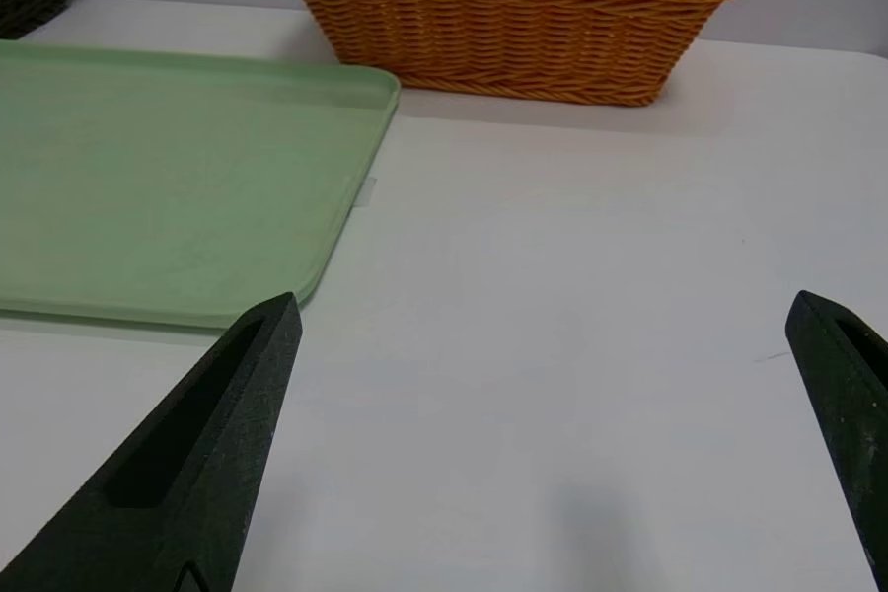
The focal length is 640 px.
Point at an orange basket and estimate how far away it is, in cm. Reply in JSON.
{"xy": [571, 41], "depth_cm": 40.7}
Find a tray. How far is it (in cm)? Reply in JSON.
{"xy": [107, 185], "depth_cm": 34.0}
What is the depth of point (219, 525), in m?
0.082
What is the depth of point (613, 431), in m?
0.236
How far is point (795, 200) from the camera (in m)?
0.365
